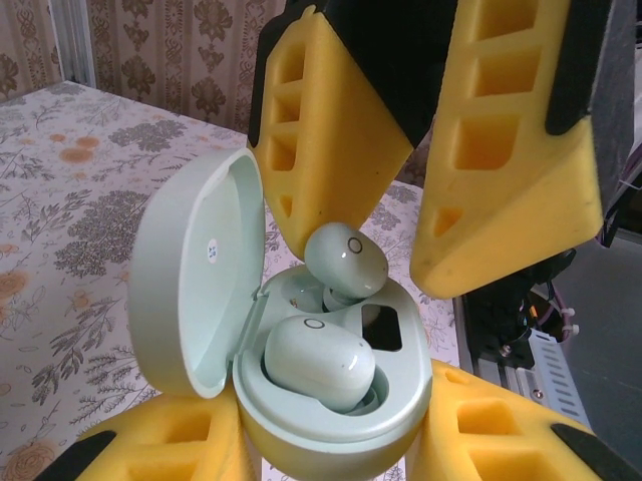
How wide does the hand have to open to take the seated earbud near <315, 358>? 1.3 cm
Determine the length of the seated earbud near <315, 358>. 2.1 cm
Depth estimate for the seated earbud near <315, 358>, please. 6.8 cm
